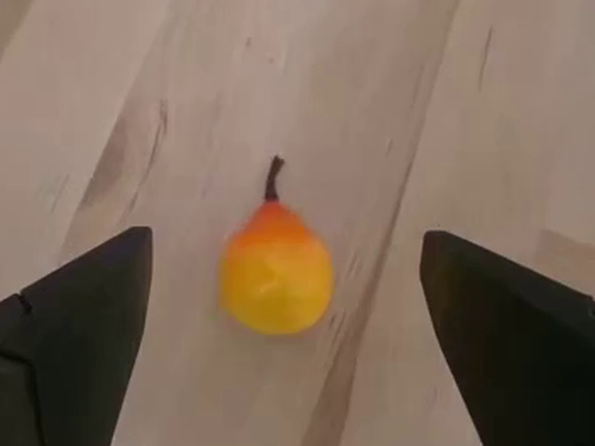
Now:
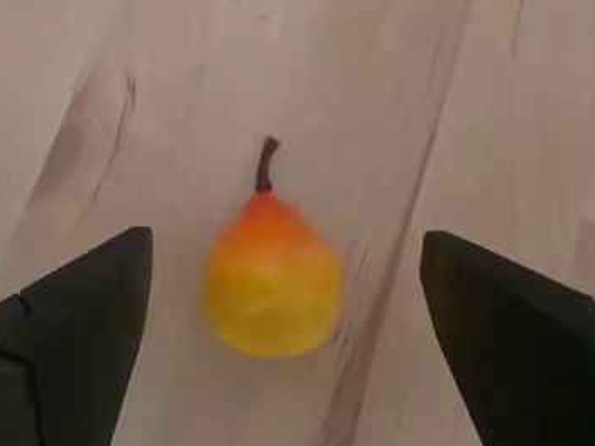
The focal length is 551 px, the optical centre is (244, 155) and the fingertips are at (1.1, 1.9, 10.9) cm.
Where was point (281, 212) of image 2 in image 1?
[285, 216]
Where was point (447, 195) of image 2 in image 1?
[425, 205]
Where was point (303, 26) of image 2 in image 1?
[304, 66]
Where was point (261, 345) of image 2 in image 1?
[267, 323]
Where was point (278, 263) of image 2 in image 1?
[281, 257]
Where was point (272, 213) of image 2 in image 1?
[278, 218]
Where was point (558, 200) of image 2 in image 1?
[521, 210]
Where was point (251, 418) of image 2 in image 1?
[258, 388]
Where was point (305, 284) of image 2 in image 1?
[304, 275]
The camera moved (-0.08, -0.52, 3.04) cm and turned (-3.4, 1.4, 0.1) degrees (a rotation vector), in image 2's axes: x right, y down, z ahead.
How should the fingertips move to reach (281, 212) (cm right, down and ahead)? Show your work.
Match in image 1: (285, 216)
Lens distortion: small
Corrected for the turn = (285, 216) rotated by (3.4, -1.4, -0.1) degrees = (271, 183)
Shift in y = 183 - 212 = -29 px
Pixels from centre = 183 - 155 = 28 px
Depth = (focal length * move down - pixels from centre * move ahead) / shift = (551 * (-0.52) - 28 * 3.04) / (-29) = (-286.52 - 85.12) / (-29) = -371.64 / (-29) = 12.8 cm
Right of the camera = (x - centre x) * depth / focal length = (281 - 244) * 12.8 / 551 = 0.9 cm
Down from the camera = (y - centre y) * depth / focal length = (212 - 155) * 12.8 / 551 = 1.3 cm
Offset = (right, down, depth) - fingertips = (0.9, 1.3, 12.8) - (1.1, 1.9, 10.9) = (-0.2, -0.6, 1.9) cm
Would the fingertips close on that exact spot? no
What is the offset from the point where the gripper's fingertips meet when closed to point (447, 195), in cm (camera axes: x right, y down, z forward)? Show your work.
Match in image 1: (425, 205)
Lens distortion: small
Corrected for the turn = (425, 205) rotated by (3.4, -1.4, -0.1) degrees = (410, 172)
Shift in x = 410 - 447 = -37 px
Pixels from centre = 410 - 244 = 166 px
Depth = (focal length * move right - pixels from centre * move ahead) / shift = (551 * (-0.08) - 166 * 3.04) / (-37) = (-44.08 - 504.64) / (-37) = -548.72 / (-37) = 14.8 cm
Right of the camera = (x - centre x) * depth / focal length = (447 - 244) * 14.8 / 551 = 5.5 cm
Down from the camera = (y - centre y) * depth / focal length = (195 - 155) * 14.8 / 551 = 1.1 cm
Offset = (right, down, depth) - fingertips = (5.5, 1.1, 14.8) - (1.1, 1.9, 10.9) = (4.4, -0.8, 3.9) cm
Would the fingertips close on that exact spot? no
